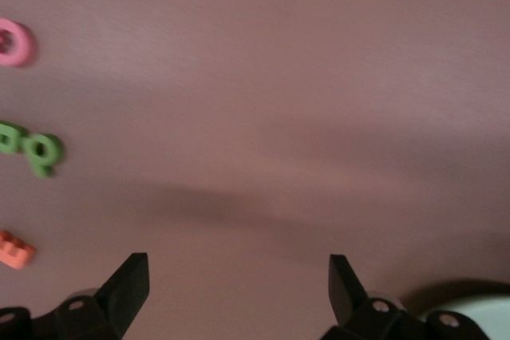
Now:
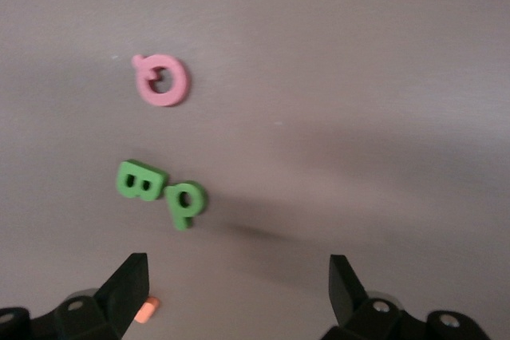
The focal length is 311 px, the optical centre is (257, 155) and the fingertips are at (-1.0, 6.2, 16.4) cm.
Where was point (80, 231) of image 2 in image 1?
out of view
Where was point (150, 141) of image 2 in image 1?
[4, 100]
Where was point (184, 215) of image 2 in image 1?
[42, 164]
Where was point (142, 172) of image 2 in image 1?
out of view
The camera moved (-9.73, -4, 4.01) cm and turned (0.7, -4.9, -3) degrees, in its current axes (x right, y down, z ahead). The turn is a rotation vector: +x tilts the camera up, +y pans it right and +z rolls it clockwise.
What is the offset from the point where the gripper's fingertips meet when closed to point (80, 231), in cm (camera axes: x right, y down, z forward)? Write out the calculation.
Same point in image 1: out of view, so can't triangulate
Depth ≈ 23.5 cm
Right of the camera ≈ -13.6 cm
Down from the camera ≈ 5.9 cm
Offset = (right, down, depth) - fingertips = (-13.6, 5.9, 23.5) - (-1.0, 6.2, 16.4) = (-12.6, -0.3, 7.1) cm
Is that point where the fingertips would close? no
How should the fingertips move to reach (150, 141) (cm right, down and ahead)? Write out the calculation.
Same point in image 1: (4, 100)
Lens distortion: small
Corrected for the turn = (4, 100) rotated by (-0.7, 4.9, 3) degrees = (49, 96)
Shift in x = 49 - 150 = -101 px
Pixels from centre = 49 - 257 = -208 px
Depth = (focal length · move right - pixels from centre · move ahead) / shift = (311 · (-9.73) - (-208) · 4.01) / (-101) = (-3026.03 - (-834.08)) / (-101) = -2191.95 / (-101) = 21.7 cm
Right of the camera = (x - centre x) · depth / focal length = (150 - 257) · 21.7 / 311 = -7.5 cm
Down from the camera = (y - centre y) · depth / focal length = (141 - 155) · 21.7 / 311 = -1.0 cm
Offset = (right, down, depth) - fingertips = (-7.5, -1.0, 21.7) - (-1.0, 6.2, 16.4) = (-6.5, -7.2, 5.3) cm
Is that point where the fingertips would close? no
